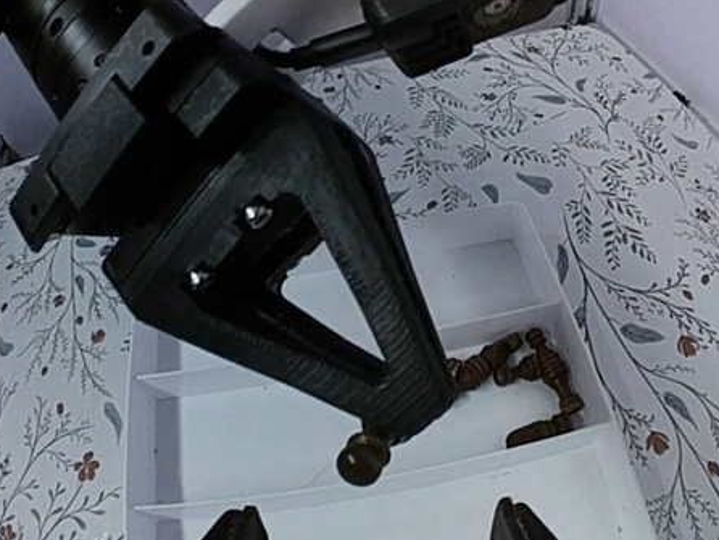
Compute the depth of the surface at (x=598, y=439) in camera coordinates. 27.7 cm.
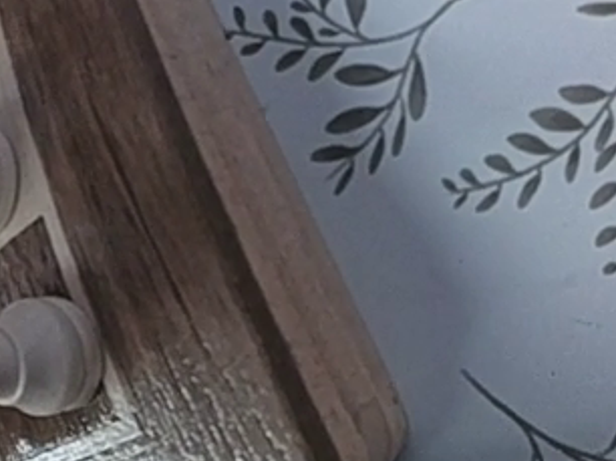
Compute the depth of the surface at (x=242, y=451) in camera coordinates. 7.9 cm.
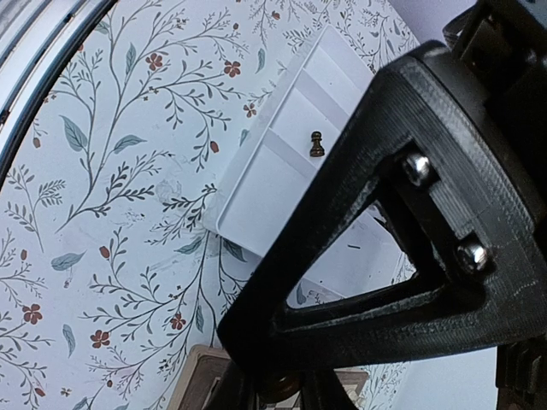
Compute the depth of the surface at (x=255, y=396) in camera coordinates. 6.2 cm.
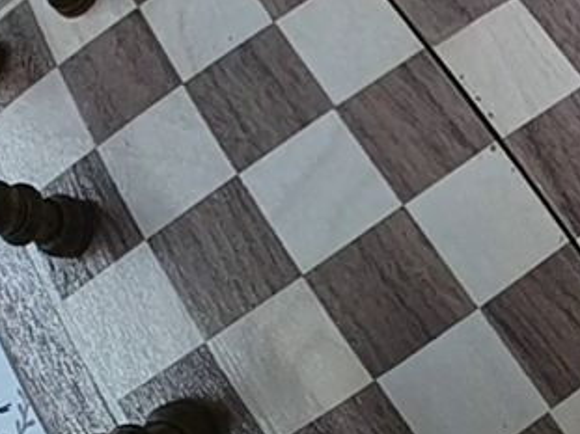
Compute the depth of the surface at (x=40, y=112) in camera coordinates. 17.6 cm.
